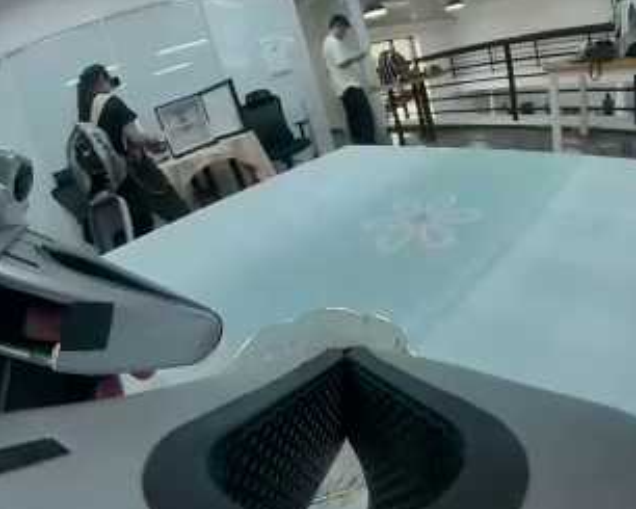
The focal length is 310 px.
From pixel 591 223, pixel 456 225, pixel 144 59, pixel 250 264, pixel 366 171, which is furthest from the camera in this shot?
pixel 144 59

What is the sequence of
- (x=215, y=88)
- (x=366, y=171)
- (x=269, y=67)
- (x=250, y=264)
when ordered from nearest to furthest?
(x=250, y=264) < (x=366, y=171) < (x=215, y=88) < (x=269, y=67)

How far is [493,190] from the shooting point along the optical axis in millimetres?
401

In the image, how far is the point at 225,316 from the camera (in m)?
0.365

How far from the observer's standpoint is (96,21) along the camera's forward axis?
7.122ft

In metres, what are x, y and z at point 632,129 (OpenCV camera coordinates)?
(2.466, -0.867, 1.621)

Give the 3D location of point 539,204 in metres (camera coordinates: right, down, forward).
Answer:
(0.274, -0.053, 0.331)

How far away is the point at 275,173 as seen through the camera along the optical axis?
281.1 cm

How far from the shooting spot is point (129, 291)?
12.8 centimetres

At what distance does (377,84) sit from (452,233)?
10.683 feet

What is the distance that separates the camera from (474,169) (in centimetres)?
48.0

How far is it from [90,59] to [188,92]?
101.2cm

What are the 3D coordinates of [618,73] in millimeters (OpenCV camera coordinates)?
(1623, -910, 1060)

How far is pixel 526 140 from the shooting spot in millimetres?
2280

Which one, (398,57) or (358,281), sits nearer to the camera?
(358,281)

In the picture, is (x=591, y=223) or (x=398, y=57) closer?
(x=591, y=223)

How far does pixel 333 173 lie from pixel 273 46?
308.6 centimetres

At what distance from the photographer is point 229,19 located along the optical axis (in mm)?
2656

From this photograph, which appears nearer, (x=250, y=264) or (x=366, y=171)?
(x=250, y=264)

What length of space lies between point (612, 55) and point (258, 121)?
9.756 feet

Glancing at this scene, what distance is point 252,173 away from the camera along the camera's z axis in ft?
8.872

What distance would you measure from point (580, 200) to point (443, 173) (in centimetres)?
24.2

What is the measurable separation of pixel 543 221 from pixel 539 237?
34mm
